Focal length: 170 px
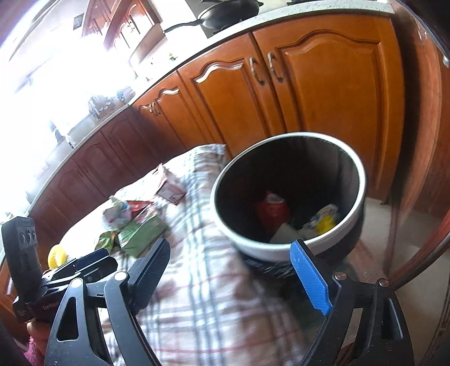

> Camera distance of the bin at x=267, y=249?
15.1 centimeters
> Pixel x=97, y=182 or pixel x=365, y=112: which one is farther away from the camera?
Pixel x=97, y=182
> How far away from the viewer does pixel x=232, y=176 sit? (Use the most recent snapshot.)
27.1 centimeters
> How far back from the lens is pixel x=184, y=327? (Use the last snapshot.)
13.7 centimeters
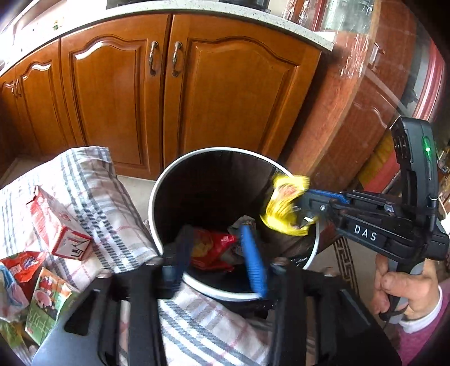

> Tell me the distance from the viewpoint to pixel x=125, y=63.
38.6 centimeters
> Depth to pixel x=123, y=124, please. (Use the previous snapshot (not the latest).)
125.7 centimeters
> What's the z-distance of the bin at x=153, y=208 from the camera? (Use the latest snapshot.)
16.5 centimeters
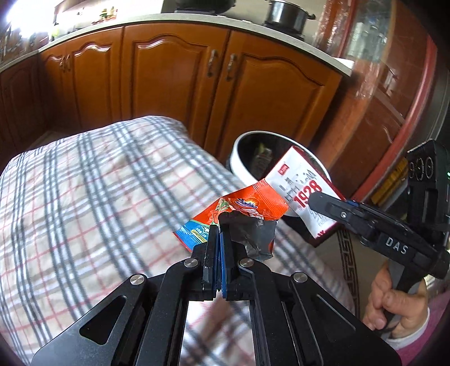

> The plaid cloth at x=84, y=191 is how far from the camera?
19.0 centimeters
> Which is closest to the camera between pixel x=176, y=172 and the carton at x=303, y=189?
The carton at x=303, y=189
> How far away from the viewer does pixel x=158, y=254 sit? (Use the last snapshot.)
16.6 centimeters
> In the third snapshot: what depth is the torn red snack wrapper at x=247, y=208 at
12.4 centimeters
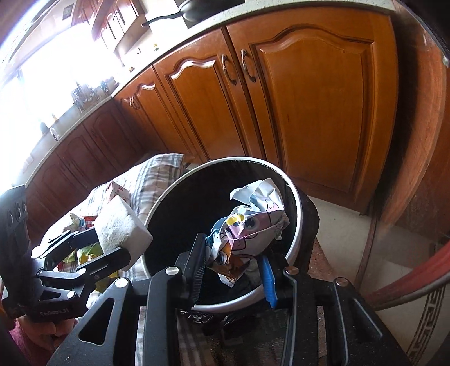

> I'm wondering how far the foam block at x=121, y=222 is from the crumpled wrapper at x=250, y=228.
12.3 centimeters
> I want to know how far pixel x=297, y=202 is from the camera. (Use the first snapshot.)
31.9 centimeters
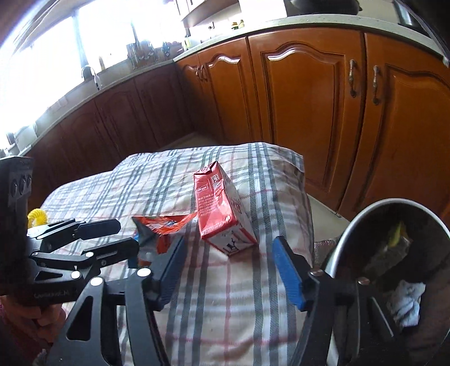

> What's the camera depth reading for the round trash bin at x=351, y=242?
12.5 centimeters
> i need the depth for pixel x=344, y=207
58.2 centimeters
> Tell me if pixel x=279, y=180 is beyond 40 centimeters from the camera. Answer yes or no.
No
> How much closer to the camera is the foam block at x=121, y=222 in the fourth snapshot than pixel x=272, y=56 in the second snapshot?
23.8 centimeters
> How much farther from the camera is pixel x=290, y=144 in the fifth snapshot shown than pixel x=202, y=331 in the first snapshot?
54.5 centimeters
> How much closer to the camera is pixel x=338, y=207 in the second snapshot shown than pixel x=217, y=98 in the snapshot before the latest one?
46.3 centimeters
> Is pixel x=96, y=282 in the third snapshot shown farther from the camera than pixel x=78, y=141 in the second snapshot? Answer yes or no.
No
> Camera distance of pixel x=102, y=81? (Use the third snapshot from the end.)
59.8 centimeters
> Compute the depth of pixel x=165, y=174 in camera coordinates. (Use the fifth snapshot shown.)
28.1 centimeters
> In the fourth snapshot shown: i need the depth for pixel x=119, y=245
12.8 centimeters
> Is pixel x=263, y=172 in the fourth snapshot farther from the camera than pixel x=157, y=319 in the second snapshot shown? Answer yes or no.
Yes
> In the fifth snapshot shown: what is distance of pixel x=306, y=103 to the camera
49.0 centimeters
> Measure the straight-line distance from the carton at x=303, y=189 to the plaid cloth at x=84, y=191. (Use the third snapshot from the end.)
26.8 centimeters
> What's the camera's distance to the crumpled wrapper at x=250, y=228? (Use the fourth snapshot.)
9.5 centimeters
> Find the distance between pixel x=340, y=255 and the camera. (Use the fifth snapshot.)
11.1 centimeters
